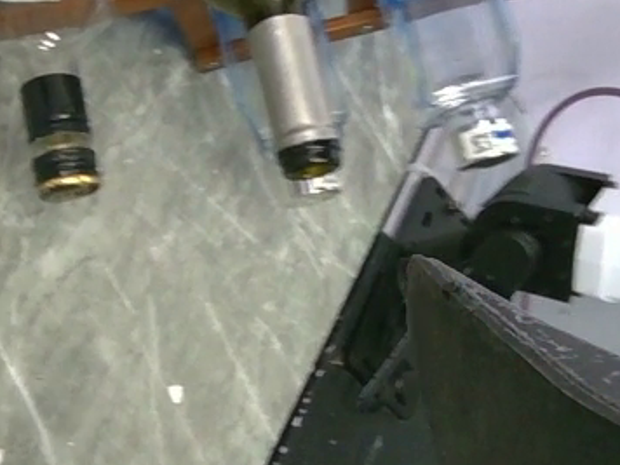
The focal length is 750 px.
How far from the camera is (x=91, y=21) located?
0.36m

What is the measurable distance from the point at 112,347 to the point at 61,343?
0.097ft

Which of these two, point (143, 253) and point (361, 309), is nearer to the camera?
point (143, 253)

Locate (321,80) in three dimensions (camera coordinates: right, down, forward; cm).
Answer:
(0.4, -6.6, 32.6)

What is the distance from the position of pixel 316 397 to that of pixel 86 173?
0.24 meters

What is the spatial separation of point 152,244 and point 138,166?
0.05 metres

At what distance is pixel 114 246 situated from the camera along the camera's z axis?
1.372ft

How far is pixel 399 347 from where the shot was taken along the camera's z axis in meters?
0.55

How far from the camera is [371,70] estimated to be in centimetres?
63.7

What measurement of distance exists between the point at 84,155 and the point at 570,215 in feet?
0.96

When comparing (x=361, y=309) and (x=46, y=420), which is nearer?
(x=46, y=420)

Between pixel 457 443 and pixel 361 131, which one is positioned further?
pixel 361 131

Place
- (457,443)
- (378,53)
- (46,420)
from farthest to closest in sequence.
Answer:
1. (378,53)
2. (46,420)
3. (457,443)

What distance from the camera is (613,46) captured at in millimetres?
709

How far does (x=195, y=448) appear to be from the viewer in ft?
1.38

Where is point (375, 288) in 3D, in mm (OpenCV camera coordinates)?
(45, 39, 558)

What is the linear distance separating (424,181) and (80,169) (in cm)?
37.3

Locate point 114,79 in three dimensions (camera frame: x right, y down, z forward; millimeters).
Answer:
(-121, -95, 449)

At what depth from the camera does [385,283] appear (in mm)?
564

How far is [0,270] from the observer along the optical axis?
36.7cm

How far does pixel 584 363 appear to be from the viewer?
3.82 inches

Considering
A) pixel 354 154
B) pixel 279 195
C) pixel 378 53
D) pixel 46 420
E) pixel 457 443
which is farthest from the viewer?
pixel 378 53

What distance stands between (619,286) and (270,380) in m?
0.21
